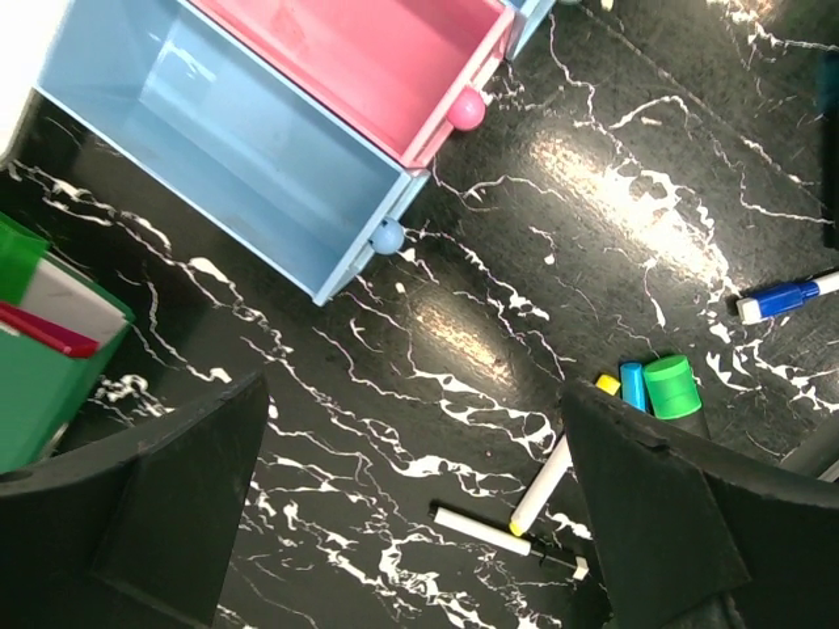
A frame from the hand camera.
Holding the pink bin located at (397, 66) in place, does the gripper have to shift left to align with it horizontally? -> yes
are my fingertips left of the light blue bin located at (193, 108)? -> no
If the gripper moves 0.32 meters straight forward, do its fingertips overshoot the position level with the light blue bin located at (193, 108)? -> yes
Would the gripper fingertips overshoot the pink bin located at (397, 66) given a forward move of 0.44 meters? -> yes
